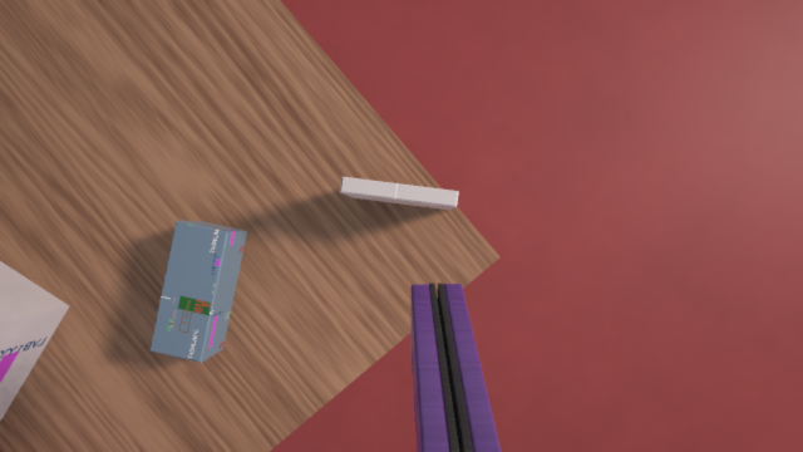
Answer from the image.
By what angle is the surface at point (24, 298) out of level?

Roughly 90°

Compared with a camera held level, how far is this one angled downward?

Roughly 88°

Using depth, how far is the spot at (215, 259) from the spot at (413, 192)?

Roughly 12 centimeters

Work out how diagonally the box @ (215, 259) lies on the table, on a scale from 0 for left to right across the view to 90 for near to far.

Roughly 78°

